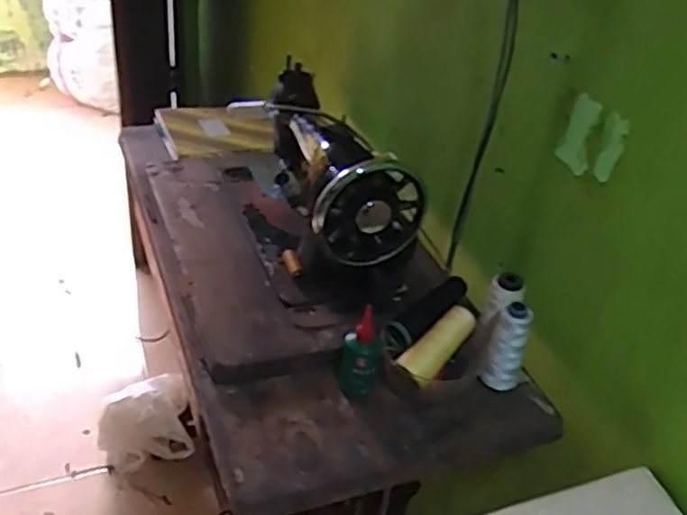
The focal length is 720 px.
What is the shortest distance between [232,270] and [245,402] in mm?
207

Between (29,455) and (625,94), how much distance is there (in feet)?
4.860

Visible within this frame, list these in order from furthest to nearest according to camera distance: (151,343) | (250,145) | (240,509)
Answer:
1. (151,343)
2. (250,145)
3. (240,509)

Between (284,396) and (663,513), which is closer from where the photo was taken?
(663,513)

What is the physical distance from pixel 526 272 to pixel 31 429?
1287 mm

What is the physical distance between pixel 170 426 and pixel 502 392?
0.975 metres

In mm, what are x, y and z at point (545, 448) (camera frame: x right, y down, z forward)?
(234, 221, 825)

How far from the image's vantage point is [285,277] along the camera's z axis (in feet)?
3.196

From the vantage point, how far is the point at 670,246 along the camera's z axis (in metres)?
0.732

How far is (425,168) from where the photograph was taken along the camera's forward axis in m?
1.099

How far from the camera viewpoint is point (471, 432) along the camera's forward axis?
80.3 cm

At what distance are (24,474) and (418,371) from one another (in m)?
1.179

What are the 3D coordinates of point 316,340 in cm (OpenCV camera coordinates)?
(-3.3, 10.2, 87.5)

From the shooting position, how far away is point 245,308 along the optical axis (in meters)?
0.877

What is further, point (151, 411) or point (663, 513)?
point (151, 411)

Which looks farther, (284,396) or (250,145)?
(250,145)

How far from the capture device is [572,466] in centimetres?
81.4

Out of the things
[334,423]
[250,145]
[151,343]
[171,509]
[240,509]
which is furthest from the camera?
[151,343]

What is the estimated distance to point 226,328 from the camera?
2.813 feet

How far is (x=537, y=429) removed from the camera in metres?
0.838

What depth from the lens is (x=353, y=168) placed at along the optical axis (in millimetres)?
798

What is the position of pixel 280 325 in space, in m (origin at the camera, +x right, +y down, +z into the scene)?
(-0.078, 0.084, 0.886)

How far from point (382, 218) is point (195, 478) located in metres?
0.977
